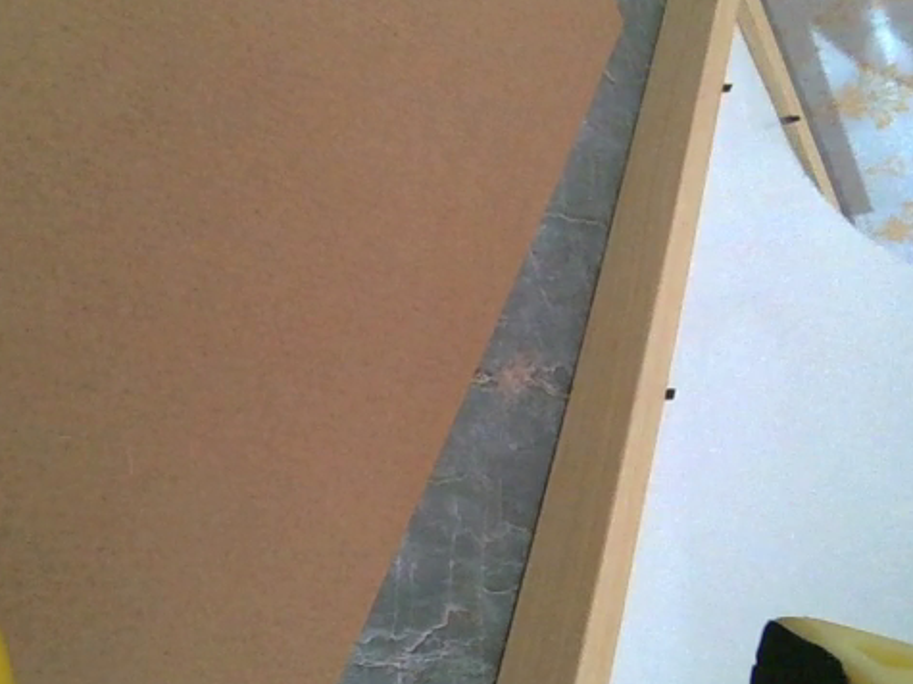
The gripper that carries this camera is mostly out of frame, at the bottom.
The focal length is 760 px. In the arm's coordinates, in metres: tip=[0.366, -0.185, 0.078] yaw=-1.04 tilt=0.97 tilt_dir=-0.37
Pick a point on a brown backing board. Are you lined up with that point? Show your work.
Brown backing board: at (154, 210)
Going straight down, the gripper lands at: (120, 596)
Gap right in the picture ≈ 0.005 m
Gap up in the picture ≈ 0.072 m
Picture right, in the arm's axes = (cos(yaw), sin(yaw)) = (cos(-1.04), sin(-1.04)) = (0.506, -0.862)
Picture up, in the arm's axes = (-sin(yaw), cos(yaw)) = (0.862, 0.506)
Move = gap right · picture right + gap up · picture up = 0.005 · (0.506, -0.862) + 0.072 · (0.862, 0.506) = (0.065, 0.032) m
New position = tip + move = (0.366, -0.185) + (0.065, 0.032) = (0.431, -0.153) m
Length of the move = √(0.065² + 0.032²) = 0.072 m
Lined up (within 0.02 m)? 0.072 ≥ 0.02, so no
